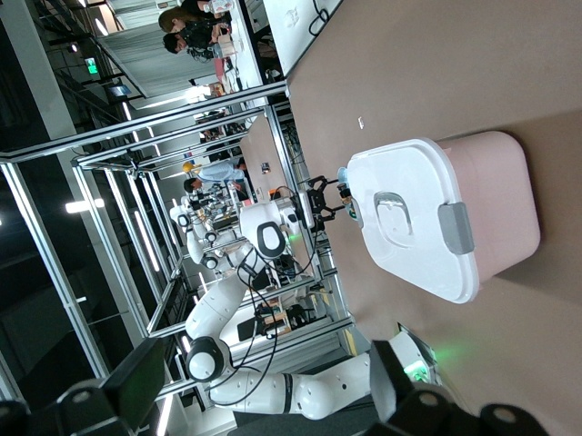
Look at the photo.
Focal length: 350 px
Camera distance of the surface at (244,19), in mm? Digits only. 2095
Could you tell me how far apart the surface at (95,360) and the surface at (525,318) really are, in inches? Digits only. 63.8
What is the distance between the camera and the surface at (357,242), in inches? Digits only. 51.1
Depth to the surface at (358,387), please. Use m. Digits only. 1.021
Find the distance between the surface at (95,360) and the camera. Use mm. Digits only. 1514
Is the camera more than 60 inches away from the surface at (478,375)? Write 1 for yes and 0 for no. 0
